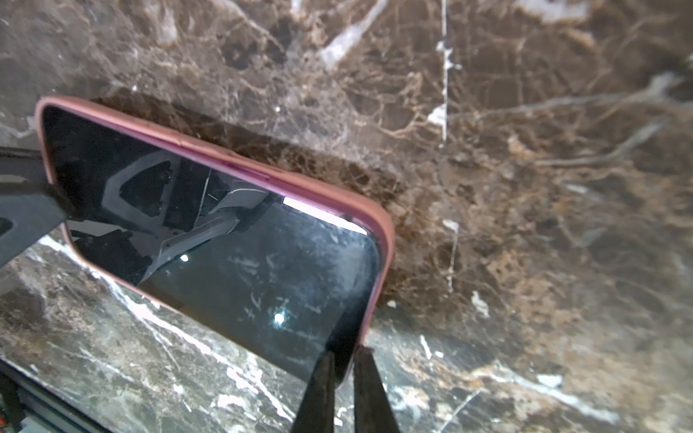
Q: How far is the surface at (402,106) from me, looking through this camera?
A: The surface at (402,106) appears at a camera distance of 0.078 m.
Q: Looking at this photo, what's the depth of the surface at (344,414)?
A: The depth of the surface at (344,414) is 0.130 m.
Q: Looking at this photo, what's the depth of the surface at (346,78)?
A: The estimated depth of the surface at (346,78) from the camera is 0.079 m.
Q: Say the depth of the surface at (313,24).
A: The camera is separated from the surface at (313,24) by 0.077 m.
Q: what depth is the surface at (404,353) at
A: The camera sees the surface at (404,353) at a depth of 0.107 m.
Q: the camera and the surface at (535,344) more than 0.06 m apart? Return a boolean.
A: True
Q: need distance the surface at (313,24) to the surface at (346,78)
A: The distance separating the surface at (313,24) and the surface at (346,78) is roughly 0.017 m.
